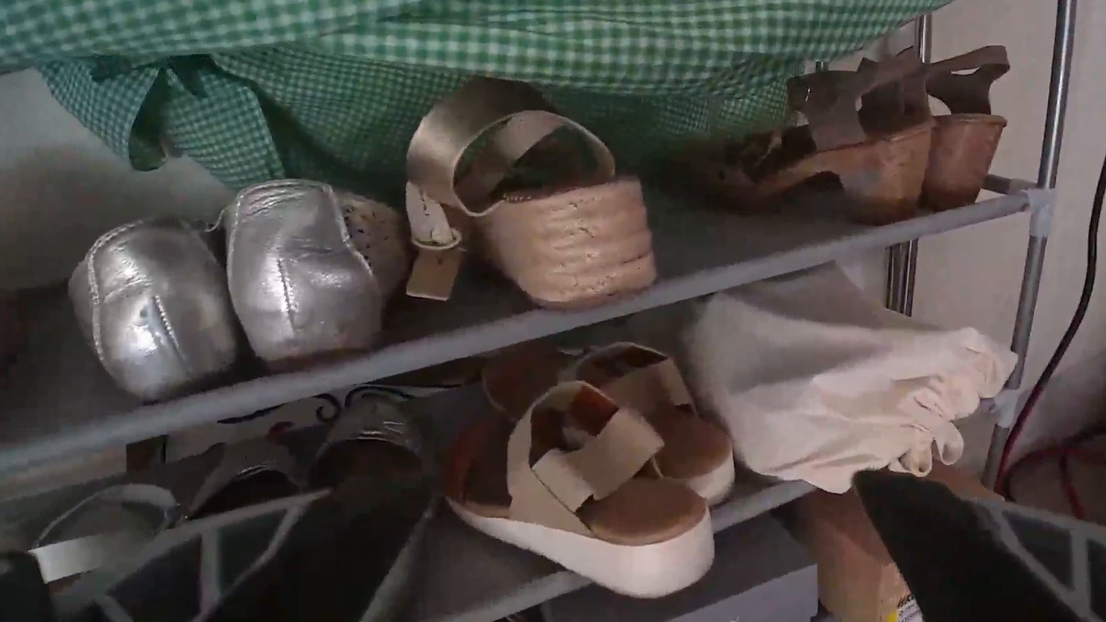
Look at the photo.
(1) Width of the sandal at [581, 505] please. Answer in cm. Just the number.
Solution: 10.1
(2) Find the depth of the sandal at [581, 505]. Answer in cm. Just the number.
Solution: 38.2
